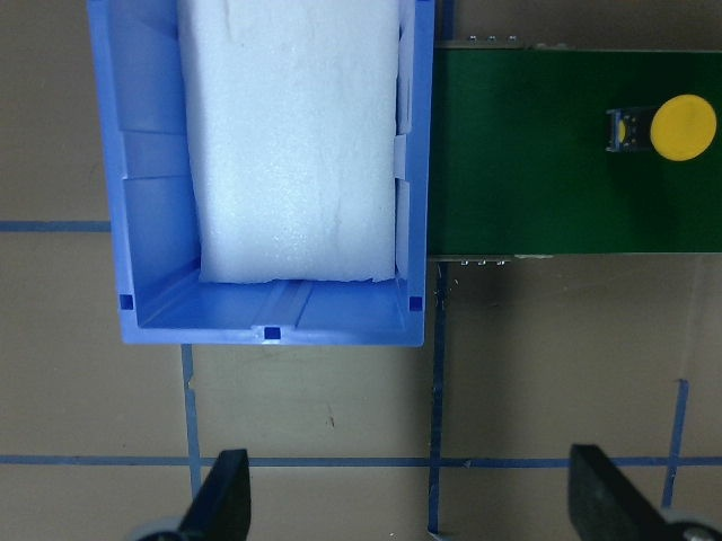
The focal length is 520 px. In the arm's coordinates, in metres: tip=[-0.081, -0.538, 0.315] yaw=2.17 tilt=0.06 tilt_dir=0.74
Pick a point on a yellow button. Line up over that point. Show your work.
Yellow button: pixel (685, 123)
Spot straight below the gripper: (377, 280)
Gap right in the picture ≈ 0.187 m
Gap up in the picture ≈ 0.116 m
Picture right, in the arm's axes = (cos(yaw), sin(yaw)) = (cos(2.17), sin(2.17)) = (-0.564, 0.826)
Picture up, in the arm's axes = (-sin(yaw), cos(yaw)) = (-0.826, -0.564)
Move = gap right × picture right + gap up × picture up = 0.187 × (-0.564, 0.826) + 0.116 × (-0.826, -0.564) = (-0.201, 0.089) m
New position = tip + move = (-0.081, -0.538) + (-0.201, 0.089) = (-0.282, -0.449) m
Length of the move = √((-0.201)² + 0.089²) = 0.220 m
Lined up before moving (within 0.02 m)? 0.220 ≥ 0.02, so no
